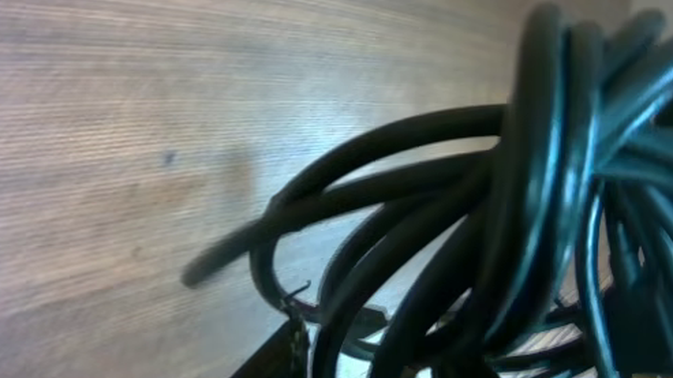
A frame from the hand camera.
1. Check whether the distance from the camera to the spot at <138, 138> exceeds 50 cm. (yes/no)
no
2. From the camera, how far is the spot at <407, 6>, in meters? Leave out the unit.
0.342
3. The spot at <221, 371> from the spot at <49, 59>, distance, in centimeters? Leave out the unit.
18.2
